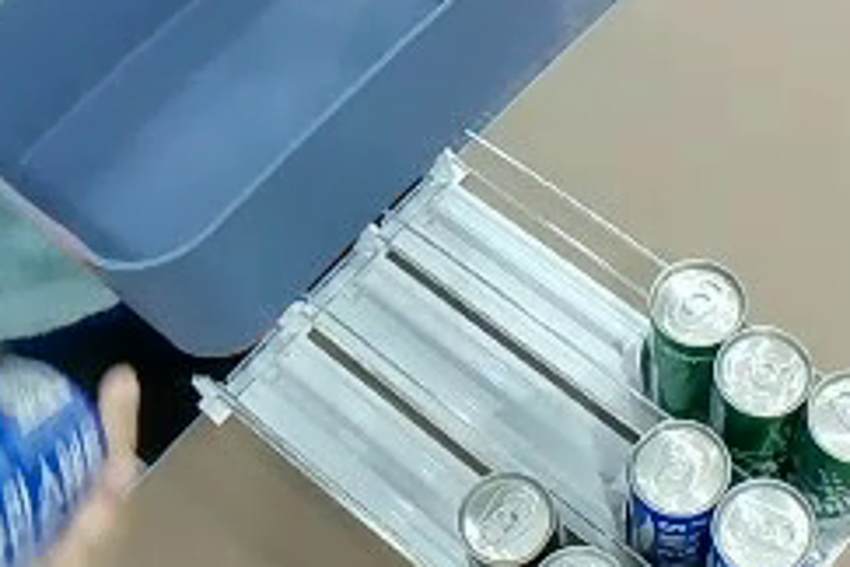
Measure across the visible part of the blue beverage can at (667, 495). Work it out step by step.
Physical size ≈ 4.5 cm
Edges: (627, 484), (715, 508)
Size in pixels = √((715 - 627)² + (508 - 484)²) = 91 px
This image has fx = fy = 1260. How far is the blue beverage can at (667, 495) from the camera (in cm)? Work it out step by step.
Depth = focal length × physical size / size in pixels = 1260 × 4.5 / 91 = 62.3 cm
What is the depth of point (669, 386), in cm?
71.3
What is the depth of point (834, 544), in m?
0.735
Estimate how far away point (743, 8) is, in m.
0.909
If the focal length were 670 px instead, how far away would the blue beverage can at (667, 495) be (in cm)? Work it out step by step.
Depth = focal length × physical size / size in pixels = 670 × 4.5 / 91 = 33.1 cm
